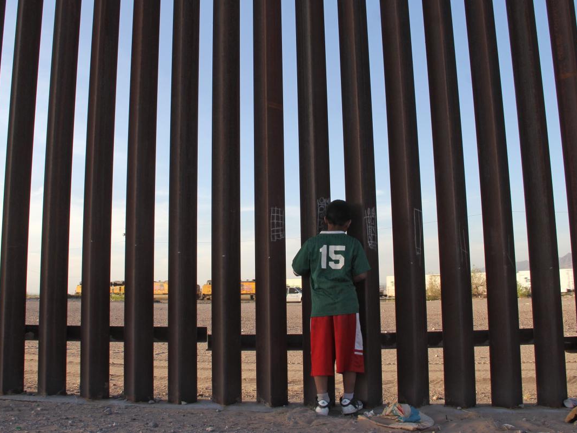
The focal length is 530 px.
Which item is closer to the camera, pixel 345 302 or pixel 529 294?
pixel 345 302

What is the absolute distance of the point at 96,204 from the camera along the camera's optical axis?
399cm

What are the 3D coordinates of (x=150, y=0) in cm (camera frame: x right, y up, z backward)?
(-110, 172, -423)

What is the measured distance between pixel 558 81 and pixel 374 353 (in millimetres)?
2488

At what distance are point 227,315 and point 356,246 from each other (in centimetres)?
104

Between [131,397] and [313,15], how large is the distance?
315 cm

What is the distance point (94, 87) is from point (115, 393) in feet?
8.66

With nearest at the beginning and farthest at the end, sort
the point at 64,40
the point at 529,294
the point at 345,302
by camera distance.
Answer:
the point at 345,302, the point at 64,40, the point at 529,294

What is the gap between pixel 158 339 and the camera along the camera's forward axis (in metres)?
4.12

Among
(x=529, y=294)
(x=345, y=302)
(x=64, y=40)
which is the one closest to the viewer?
(x=345, y=302)

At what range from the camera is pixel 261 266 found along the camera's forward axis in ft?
12.6

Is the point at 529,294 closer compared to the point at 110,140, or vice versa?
the point at 110,140

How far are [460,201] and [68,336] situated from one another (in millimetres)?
3193

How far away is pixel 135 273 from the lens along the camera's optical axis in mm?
3895

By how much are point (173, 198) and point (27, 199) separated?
122 cm

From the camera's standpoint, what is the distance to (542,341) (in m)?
3.74

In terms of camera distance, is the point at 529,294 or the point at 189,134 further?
the point at 529,294

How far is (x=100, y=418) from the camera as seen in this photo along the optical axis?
11.1 feet

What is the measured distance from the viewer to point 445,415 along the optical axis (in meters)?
3.43

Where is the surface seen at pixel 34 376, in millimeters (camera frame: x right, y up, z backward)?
(-2906, -1832, -6042)

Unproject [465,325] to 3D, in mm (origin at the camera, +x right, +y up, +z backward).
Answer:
(1234, -755, -3715)

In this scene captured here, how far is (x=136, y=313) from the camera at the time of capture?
3.86 m

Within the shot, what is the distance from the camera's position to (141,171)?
3970mm
